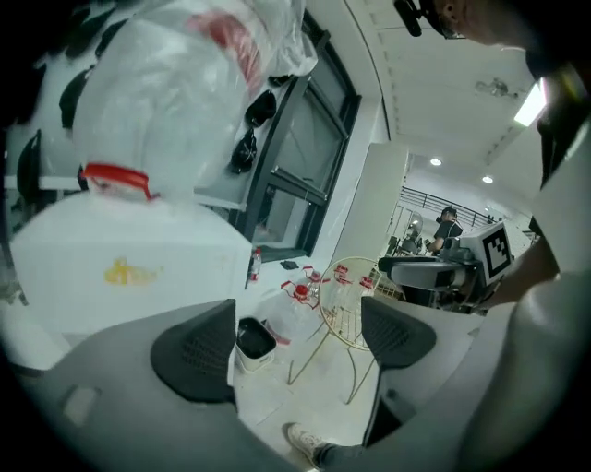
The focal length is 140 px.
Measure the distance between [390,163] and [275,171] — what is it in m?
1.123

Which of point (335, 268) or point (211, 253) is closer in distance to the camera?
point (211, 253)

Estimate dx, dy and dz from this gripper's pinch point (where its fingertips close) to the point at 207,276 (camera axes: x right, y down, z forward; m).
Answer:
(-0.125, 0.003, 0.043)

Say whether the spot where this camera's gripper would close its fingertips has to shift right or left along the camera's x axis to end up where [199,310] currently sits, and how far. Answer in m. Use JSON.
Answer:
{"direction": "left", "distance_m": 0.062}

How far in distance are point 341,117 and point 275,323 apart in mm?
2117

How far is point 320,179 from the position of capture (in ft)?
4.596

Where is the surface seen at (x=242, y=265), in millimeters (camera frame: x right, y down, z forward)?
(-85, 50, 196)

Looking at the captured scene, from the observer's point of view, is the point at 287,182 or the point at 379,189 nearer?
the point at 287,182

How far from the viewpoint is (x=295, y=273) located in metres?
1.174

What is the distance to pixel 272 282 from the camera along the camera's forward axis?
922 mm

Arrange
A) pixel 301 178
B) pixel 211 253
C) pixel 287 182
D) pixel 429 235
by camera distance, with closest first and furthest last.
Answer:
pixel 211 253, pixel 287 182, pixel 301 178, pixel 429 235

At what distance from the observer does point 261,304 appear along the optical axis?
0.812 meters

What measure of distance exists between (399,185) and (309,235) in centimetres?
108.9

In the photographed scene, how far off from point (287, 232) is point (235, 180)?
84.7 cm

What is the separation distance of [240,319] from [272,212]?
0.871 m

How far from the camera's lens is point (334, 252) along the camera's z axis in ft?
4.933

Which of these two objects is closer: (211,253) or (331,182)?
(211,253)

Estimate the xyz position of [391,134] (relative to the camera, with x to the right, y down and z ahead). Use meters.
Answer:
(1.574, -1.686, 1.858)

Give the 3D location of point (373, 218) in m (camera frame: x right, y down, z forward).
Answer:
(0.720, -0.133, 1.267)

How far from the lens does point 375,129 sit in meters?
1.297

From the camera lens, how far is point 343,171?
56.96 inches

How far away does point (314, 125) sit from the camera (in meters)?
1.034

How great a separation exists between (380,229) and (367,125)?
46.66 inches

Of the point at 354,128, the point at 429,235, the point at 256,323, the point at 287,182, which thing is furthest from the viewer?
the point at 429,235

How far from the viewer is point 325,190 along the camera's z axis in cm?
150.6

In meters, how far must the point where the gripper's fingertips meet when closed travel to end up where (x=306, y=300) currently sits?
0.661

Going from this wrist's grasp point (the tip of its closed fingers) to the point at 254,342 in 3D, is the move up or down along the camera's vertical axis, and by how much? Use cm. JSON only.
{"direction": "down", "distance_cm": 56.8}
